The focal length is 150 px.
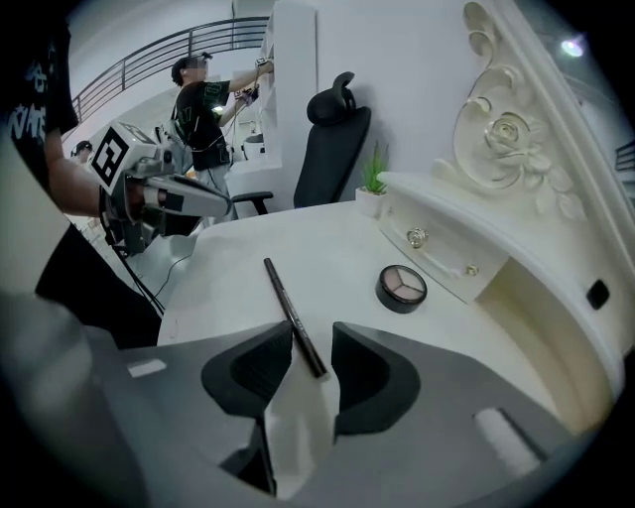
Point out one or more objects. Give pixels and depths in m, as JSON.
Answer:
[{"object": "pencil", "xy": [287, 304], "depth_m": 0.130}]

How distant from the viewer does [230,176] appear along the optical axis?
2.501 feet

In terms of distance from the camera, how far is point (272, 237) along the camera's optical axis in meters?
0.22

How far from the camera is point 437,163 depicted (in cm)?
19.3

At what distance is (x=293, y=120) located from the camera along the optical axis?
0.69 metres

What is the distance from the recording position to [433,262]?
14.5 centimetres

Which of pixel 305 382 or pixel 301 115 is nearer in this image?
pixel 305 382

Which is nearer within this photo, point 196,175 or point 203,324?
point 203,324

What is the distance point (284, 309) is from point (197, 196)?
151mm

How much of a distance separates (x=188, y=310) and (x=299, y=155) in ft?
3.10

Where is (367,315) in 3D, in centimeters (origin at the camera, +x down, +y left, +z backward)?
(5.8, -4.5, -12.4)

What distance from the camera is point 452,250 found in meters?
0.12

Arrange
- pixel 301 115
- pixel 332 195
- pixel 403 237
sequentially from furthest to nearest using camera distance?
pixel 301 115 → pixel 332 195 → pixel 403 237

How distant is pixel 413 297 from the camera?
11.7 centimetres

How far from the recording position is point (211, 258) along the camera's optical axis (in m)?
0.18

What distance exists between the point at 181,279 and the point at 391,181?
0.30 metres

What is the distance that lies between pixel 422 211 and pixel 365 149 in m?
0.45

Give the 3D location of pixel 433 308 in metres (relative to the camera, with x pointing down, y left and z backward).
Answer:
(0.059, -0.116, -0.123)
